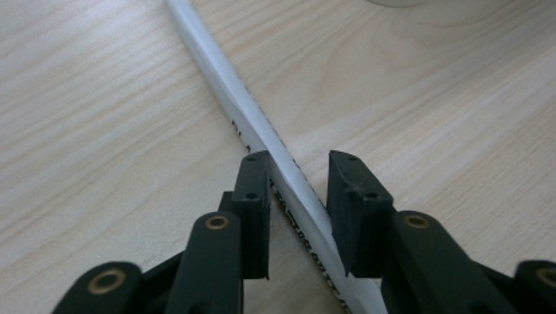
Operator: Farther one, point (55, 183) or point (496, 59)?
A. point (496, 59)
B. point (55, 183)
Robot: A. point (496, 59)
Operator: i need the depth for the white strip located at (259, 133)
A. 1.1 inches
B. 8.9 inches
C. 2.3 inches
D. 4.5 inches
Robot: D. 4.5 inches
Operator: Range to point (539, 97)?
A. 2.5 inches
B. 5.3 inches
Robot: B. 5.3 inches
Operator: In the actual world, point (109, 205) is how far from the white strip located at (259, 133)?
A. 2.6 inches
B. 1.7 inches
Robot: A. 2.6 inches
Operator: Depth of point (502, 150) from the viewer?
A. 2.4 inches
B. 4.9 inches
C. 1.2 inches
Robot: B. 4.9 inches
Operator: Compared with point (109, 205), is point (147, 31) closer to the camera?
A. No
B. Yes
Robot: A. No
Operator: depth of point (493, 128)
A. 2.8 inches
B. 5.0 inches
C. 0.9 inches
D. 1.6 inches
Robot: B. 5.0 inches
